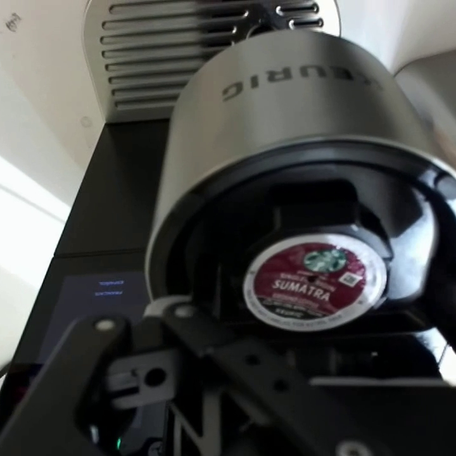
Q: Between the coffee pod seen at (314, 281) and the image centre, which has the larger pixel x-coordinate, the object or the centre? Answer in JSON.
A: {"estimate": "the object"}
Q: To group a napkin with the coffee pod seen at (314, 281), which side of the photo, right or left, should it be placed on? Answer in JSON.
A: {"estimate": "right"}
